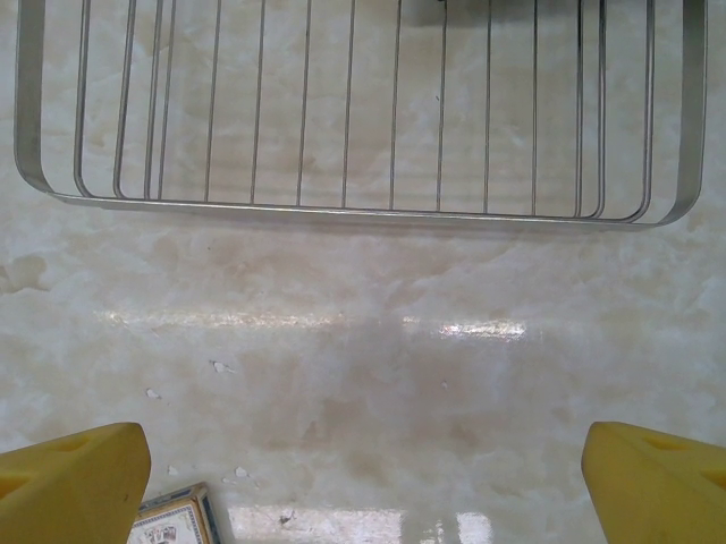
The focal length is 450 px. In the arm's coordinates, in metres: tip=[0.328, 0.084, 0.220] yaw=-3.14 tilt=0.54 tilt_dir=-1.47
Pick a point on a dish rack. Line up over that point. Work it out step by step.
Dish rack: at (484, 112)
Going straight down, the gripper lands at: (382, 355)
Offset right in the picture: about 0.072 m
Offset up in the picture: about 0.167 m
Picture right, in the arm's axes = (cos(yaw), sin(yaw)) = (cos(-3.14), sin(-3.14)) = (-1.000, -0.002)
Picture up, in the arm's axes = (-sin(yaw), cos(yaw)) = (0.002, -1.000)
Move = offset right * picture right + offset up * picture up = 0.072 * (-1.000, -0.002) + 0.167 * (0.002, -1.000) = (-0.072, -0.167) m
Target = tip + move = (0.328, 0.084) + (-0.072, -0.167) = (0.256, -0.083) m
Distance to move = sqrt((-0.072)^2 + (-0.167)^2) = 0.182 m
Lined up before moving (within 0.02 m)? 0.182 >= 0.02, so no
